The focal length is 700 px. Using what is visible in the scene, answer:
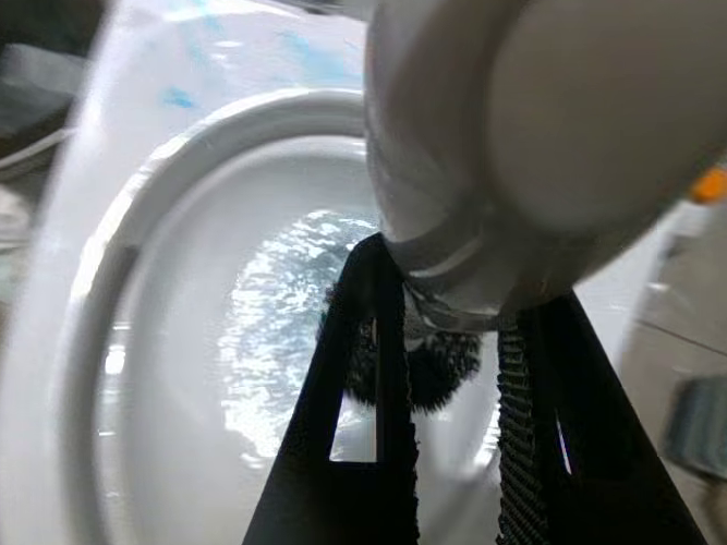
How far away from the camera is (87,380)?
47.5 cm

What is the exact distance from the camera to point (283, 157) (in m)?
0.548

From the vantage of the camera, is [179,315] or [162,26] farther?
[179,315]

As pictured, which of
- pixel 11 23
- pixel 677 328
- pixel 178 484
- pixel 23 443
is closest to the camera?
pixel 23 443

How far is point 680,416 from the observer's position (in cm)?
80.9

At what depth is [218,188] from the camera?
1.792 ft

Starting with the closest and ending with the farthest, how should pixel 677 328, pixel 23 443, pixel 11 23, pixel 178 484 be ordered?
pixel 23 443
pixel 178 484
pixel 11 23
pixel 677 328

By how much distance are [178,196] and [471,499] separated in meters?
0.297

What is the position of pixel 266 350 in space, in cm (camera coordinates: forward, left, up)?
(60.6, 8.3, -6.7)

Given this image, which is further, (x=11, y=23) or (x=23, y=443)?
(x=11, y=23)

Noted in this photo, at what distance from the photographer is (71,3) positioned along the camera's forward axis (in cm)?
62.2

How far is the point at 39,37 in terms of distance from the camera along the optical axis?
0.730m

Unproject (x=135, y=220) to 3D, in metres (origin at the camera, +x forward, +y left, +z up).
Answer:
(0.484, 0.155, 0.035)

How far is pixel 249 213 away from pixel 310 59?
151mm

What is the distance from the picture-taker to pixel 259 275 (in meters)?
0.608

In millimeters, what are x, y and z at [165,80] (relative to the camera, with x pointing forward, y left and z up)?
(471, 130, 126)

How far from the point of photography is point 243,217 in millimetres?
577

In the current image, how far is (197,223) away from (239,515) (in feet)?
0.745

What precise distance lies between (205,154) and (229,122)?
3.5 cm

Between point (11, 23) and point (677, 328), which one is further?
point (677, 328)

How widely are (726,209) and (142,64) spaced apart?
2.401 ft

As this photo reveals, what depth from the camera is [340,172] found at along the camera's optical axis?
1.841 feet

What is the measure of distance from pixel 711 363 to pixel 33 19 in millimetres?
844
